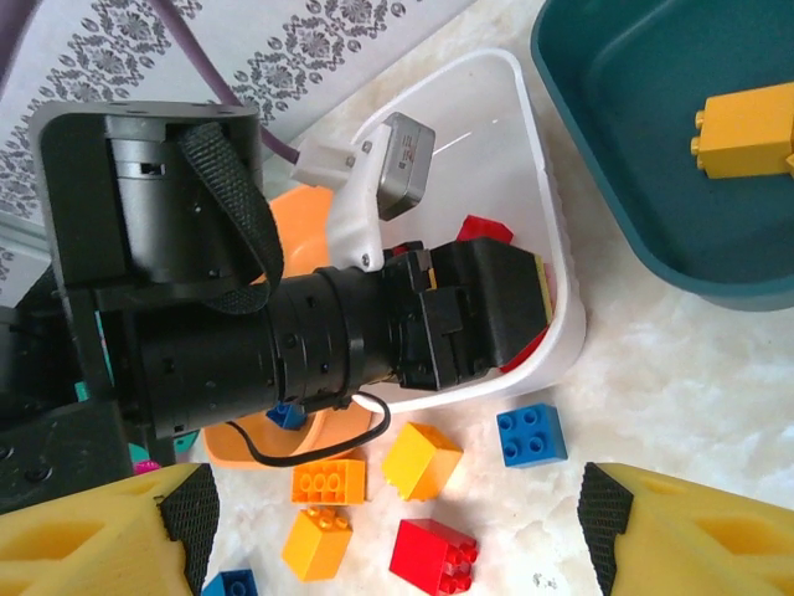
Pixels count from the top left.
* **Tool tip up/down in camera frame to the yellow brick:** up
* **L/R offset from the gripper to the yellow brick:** right by 17 centimeters
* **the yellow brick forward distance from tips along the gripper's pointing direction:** 19 centimeters
